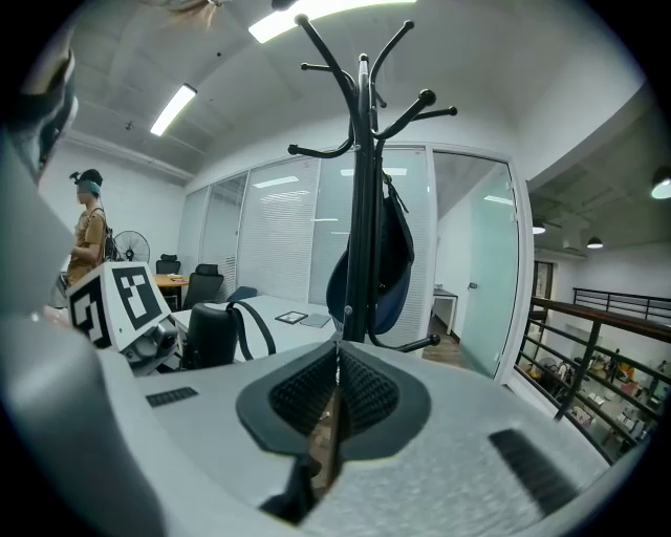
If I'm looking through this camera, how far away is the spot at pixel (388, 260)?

0.9 ft

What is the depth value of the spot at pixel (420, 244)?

4.2 ft

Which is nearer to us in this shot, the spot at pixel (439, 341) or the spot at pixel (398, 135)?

the spot at pixel (439, 341)

